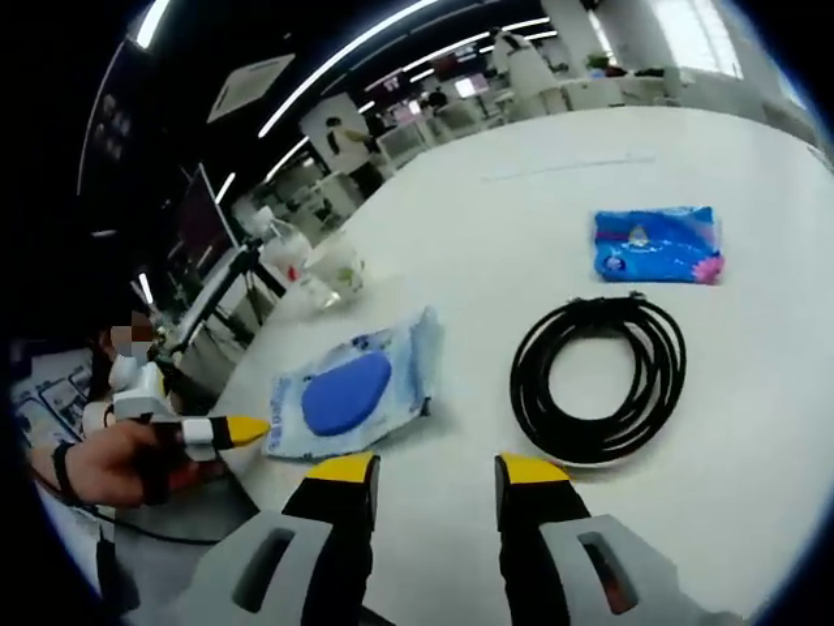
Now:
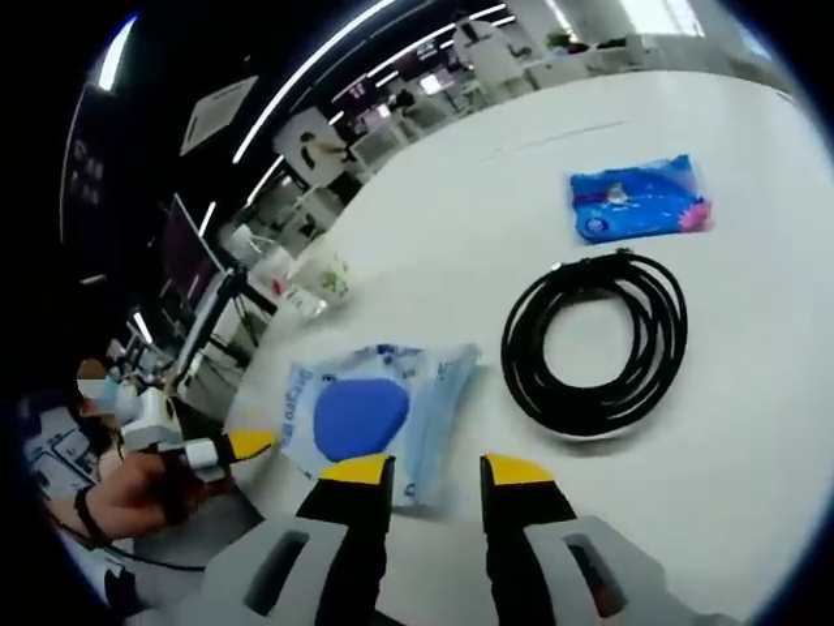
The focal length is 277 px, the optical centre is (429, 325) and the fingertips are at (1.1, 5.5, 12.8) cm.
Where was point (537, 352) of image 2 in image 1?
[543, 379]
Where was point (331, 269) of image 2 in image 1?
[350, 265]
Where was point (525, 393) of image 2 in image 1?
[527, 415]
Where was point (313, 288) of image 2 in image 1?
[328, 281]
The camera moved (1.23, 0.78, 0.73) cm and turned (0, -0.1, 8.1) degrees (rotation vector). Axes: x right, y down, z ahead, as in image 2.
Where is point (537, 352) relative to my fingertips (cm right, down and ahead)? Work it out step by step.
Same point in image 1: (543, 379)
Lens distortion: too large to triangulate
Depth by eye: about 15.7 cm
Right of the camera: about 6.5 cm
Down from the camera: about 1.7 cm
Offset = (right, down, depth) - fingertips = (6.5, 1.7, 15.7) - (1.1, 5.5, 12.8) = (5.4, -3.8, 2.9) cm
Would closing now pinch that exact spot? no
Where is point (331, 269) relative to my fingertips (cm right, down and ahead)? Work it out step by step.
Same point in image 1: (350, 265)
Lens distortion: too large to triangulate
Depth by eye: about 32.0 cm
Right of the camera: about -12.1 cm
Down from the camera: about -6.9 cm
Offset = (right, down, depth) - fingertips = (-12.1, -6.9, 32.0) - (1.1, 5.5, 12.8) = (-13.2, -12.4, 19.2) cm
Would closing now pinch that exact spot? no
